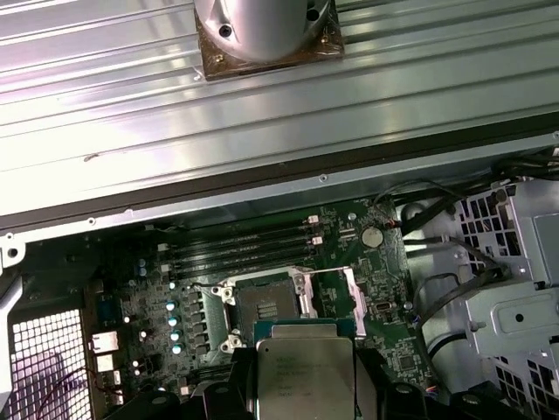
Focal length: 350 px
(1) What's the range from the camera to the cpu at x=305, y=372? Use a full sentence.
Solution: From the lens, the cpu at x=305, y=372 is about 14.4cm away.
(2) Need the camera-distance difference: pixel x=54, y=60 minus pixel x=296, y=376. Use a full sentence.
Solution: With pixel x=296, y=376 set to zero depth, pixel x=54, y=60 sits at 25.8cm.
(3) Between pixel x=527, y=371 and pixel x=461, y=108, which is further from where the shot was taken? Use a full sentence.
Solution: Measured from the camera, the farther of pixel x=461, y=108 and pixel x=527, y=371 is pixel x=461, y=108.
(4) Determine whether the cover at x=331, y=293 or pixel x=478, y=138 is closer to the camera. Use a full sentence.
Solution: Comparing how far the cover at x=331, y=293 and pixel x=478, y=138 are from the camera, the nearer is pixel x=478, y=138.
